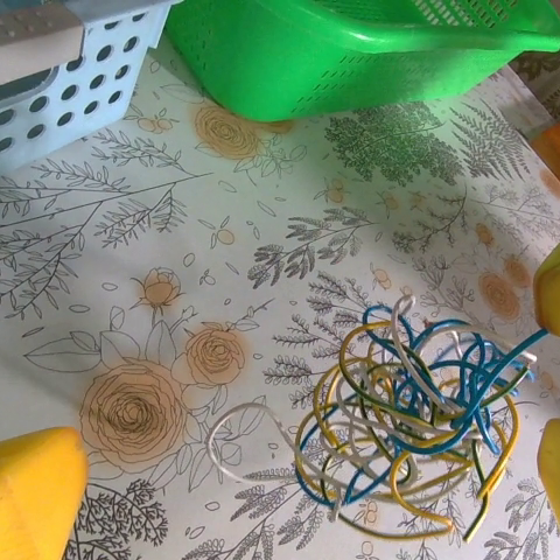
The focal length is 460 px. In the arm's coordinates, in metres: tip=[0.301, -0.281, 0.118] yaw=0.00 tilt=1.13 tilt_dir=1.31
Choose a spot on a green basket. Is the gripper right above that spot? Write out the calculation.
Green basket: pixel (271, 58)
Where the gripper would land: (184, 512)
Gap right in the picture ≈ -0.003 m
Gap up in the picture ≈ 0.200 m
Picture right, in the arm's axes = (cos(yaw), sin(yaw)) = (cos(0.00), sin(0.00)) = (1.000, 0.000)
Picture up, in the arm's axes = (-sin(yaw), cos(yaw)) = (0.000, 1.000)
Move = gap right × picture right + gap up × picture up = -0.003 × (1.000, 0.000) + 0.200 × (0.000, 1.000) = (-0.003, 0.200) m
Goal = tip + move = (0.301, -0.281) + (-0.003, 0.200) = (0.298, -0.081) m
Length of the move = √((-0.003)² + 0.200²) = 0.200 m
Lined up (within 0.02 m)? 0.200 ≥ 0.02, so no
